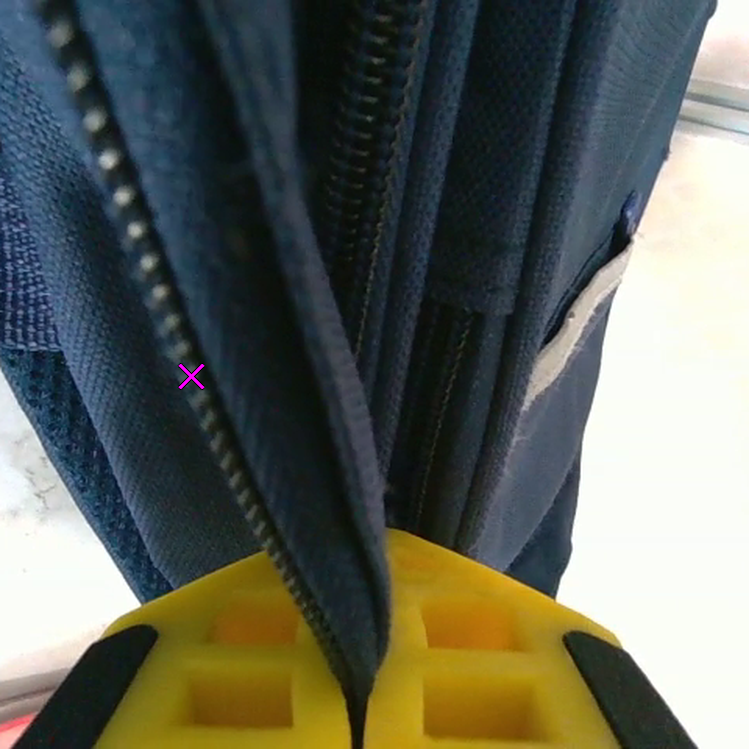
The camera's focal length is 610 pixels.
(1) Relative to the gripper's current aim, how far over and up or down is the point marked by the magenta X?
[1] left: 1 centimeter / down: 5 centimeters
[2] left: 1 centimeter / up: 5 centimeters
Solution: 2
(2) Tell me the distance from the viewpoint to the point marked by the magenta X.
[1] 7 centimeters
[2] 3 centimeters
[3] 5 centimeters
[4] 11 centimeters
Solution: 3
